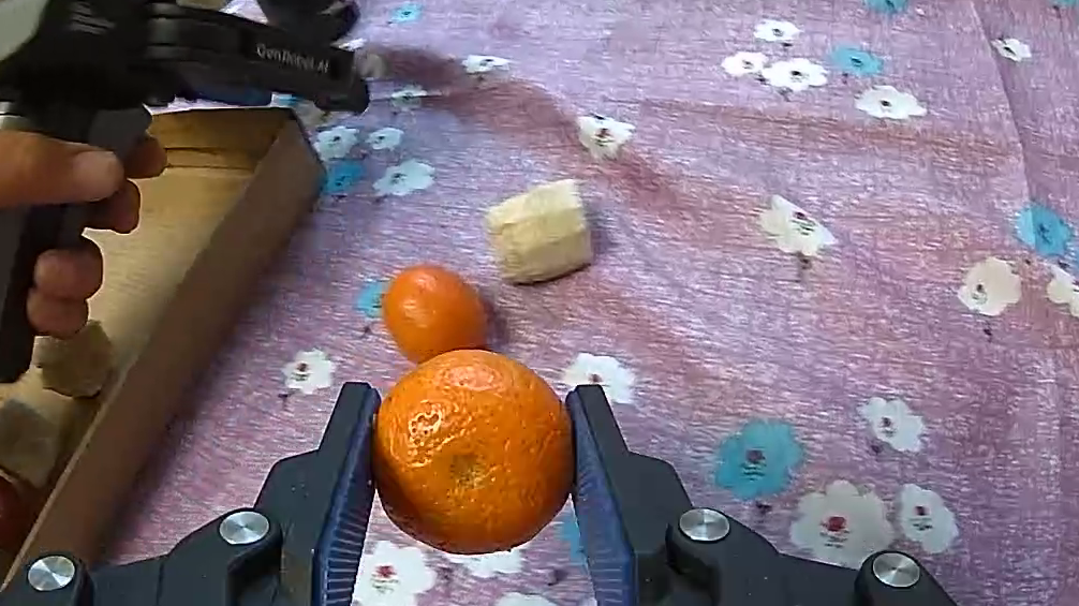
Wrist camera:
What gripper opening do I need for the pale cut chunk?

The pale cut chunk: about 3.2 centimeters.

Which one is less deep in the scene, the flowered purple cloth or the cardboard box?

The flowered purple cloth, it seems.

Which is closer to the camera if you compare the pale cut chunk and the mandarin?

The mandarin.

